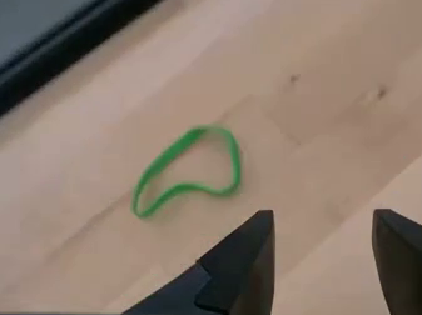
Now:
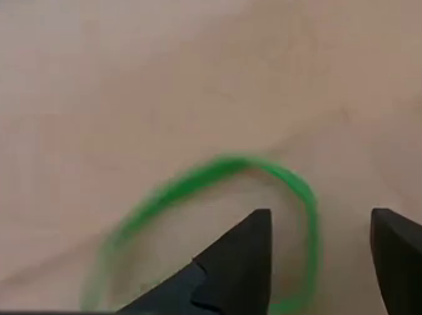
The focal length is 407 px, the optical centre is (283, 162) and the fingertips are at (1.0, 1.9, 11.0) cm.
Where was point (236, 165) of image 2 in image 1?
[200, 131]
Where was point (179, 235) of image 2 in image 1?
[174, 174]
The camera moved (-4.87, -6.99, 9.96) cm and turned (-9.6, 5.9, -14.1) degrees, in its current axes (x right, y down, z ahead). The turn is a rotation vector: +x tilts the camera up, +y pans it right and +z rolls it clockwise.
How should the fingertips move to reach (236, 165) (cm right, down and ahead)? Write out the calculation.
Match in image 1: (200, 131)
Lens distortion: small
Corrected for the turn = (200, 131) rotated by (9.6, -5.9, 14.1) degrees = (172, 34)
Disparity in y = 34 - 165 = -131 px
Pixels from centre = 34 - 162 = -128 px
Depth = (focal length * move down - pixels from centre * move ahead) / disparity = (407 * (-6.99) - (-128) * 9.96) / (-131) = (-2844.93 - (-1274.88)) / (-131) = -1570.05 / (-131) = 12.0 cm
Right of the camera = (x - centre x) * depth / focal length = (236 - 283) * 12.0 / 407 = -1.4 cm
Down from the camera = (y - centre y) * depth / focal length = (165 - 162) * 12.0 / 407 = 0.1 cm
From the fingertips = (right, down, depth) - fingertips = (-1.4, 0.1, 12.0) - (1.0, 1.9, 11.0) = (-2.4, -1.8, 1.0) cm
Would the fingertips close on that exact spot? no
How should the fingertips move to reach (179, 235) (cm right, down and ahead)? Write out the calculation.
Match in image 1: (174, 174)
Lens distortion: small
Corrected for the turn = (174, 174) rotated by (9.6, -5.9, 14.1) degrees = (135, 72)
Disparity in y = 72 - 235 = -163 px
Pixels from centre = 72 - 162 = -90 px
Depth = (focal length * move down - pixels from centre * move ahead) / disparity = (407 * (-6.99) - (-90) * 9.96) / (-163) = (-2844.93 - (-896.4)) / (-163) = -1948.53 / (-163) = 12.0 cm
Right of the camera = (x - centre x) * depth / focal length = (179 - 283) * 12.0 / 407 = -3.1 cm
Down from the camera = (y - centre y) * depth / focal length = (235 - 162) * 12.0 / 407 = 2.2 cm
From the fingertips = (right, down, depth) - fingertips = (-3.1, 2.2, 12.0) - (1.0, 1.9, 11.0) = (-4.1, 0.3, 1.0) cm
Would the fingertips close on that exact spot? maybe
